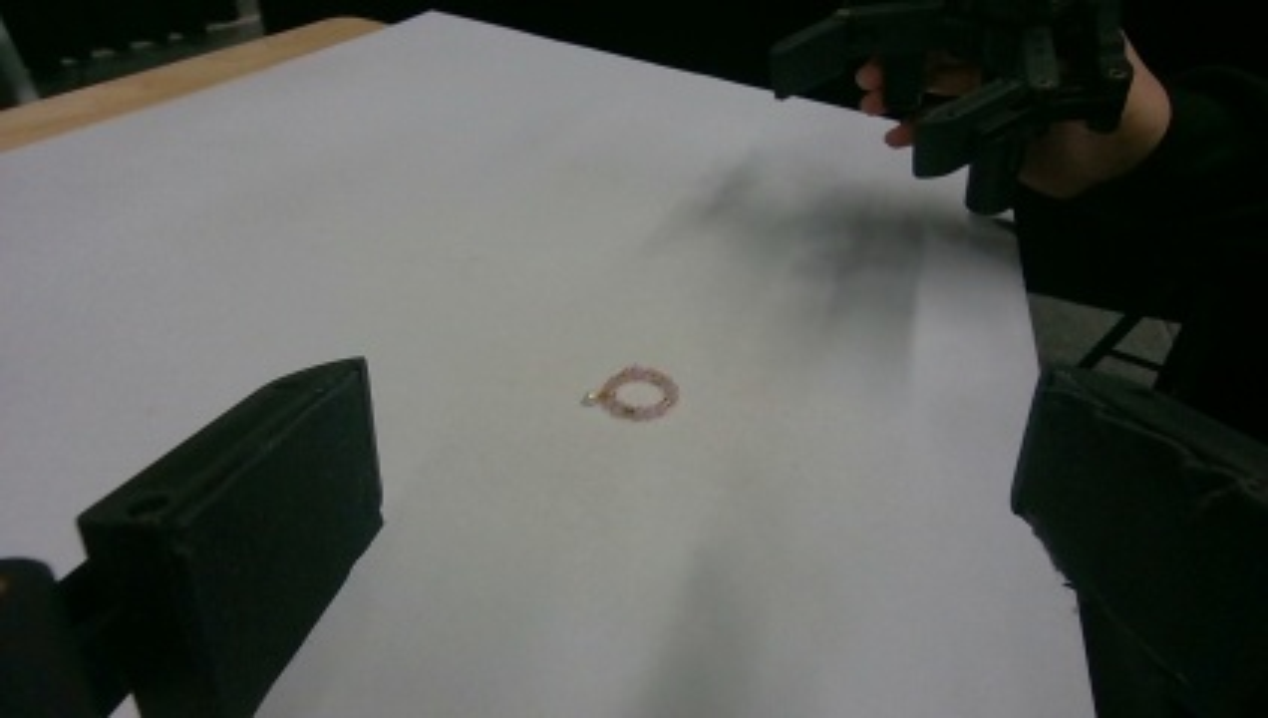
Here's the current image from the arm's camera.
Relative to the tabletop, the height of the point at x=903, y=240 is 0mm.
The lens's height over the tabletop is 173mm.
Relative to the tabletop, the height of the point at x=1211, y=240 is 32mm.
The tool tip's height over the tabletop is 94mm.
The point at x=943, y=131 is 95mm above the tabletop.
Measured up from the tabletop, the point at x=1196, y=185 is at 59mm.
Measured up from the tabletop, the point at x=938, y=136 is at 94mm.
